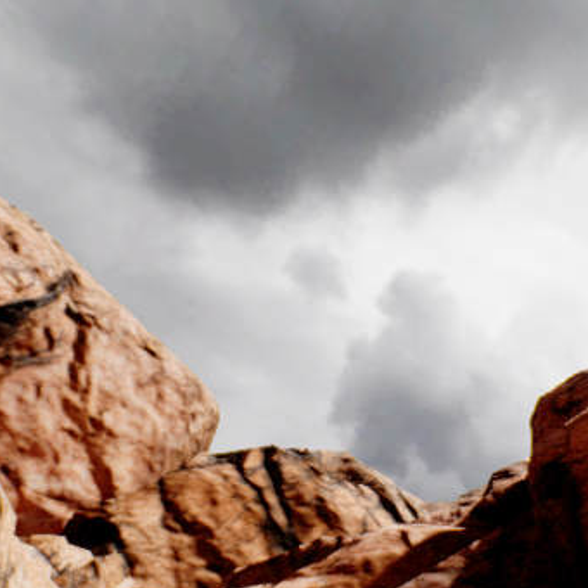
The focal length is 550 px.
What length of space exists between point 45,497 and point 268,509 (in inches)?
490

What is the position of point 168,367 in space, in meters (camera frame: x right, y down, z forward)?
(-8.70, 5.36, 40.35)

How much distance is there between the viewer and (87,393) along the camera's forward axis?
34.9 meters

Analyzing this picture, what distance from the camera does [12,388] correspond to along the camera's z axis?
32430 mm

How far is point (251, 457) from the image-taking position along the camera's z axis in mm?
39353

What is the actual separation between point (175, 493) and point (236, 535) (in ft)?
16.5

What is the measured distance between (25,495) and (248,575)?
19124mm

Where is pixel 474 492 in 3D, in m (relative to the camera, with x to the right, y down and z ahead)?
(17.03, 18.68, 49.55)

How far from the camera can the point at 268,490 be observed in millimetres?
36182

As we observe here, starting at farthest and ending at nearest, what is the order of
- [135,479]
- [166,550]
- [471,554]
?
[135,479] > [166,550] > [471,554]

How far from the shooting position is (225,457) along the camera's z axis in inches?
1558

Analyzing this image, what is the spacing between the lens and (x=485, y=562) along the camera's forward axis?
35.0 ft

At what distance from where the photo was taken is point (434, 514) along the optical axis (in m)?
32.6

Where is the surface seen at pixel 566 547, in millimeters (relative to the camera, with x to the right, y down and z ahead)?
(5831, 5440, 11024)

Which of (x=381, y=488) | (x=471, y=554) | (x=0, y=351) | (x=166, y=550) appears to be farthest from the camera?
(x=381, y=488)

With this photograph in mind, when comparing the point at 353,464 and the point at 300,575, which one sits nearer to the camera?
the point at 300,575

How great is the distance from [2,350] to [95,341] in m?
5.24

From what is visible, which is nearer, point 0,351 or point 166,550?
point 166,550

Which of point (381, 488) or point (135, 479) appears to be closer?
point (135, 479)

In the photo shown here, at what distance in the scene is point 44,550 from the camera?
25.6 meters

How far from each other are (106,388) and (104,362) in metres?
1.68

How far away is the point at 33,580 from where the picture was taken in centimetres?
2208

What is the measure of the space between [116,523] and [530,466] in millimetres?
25030
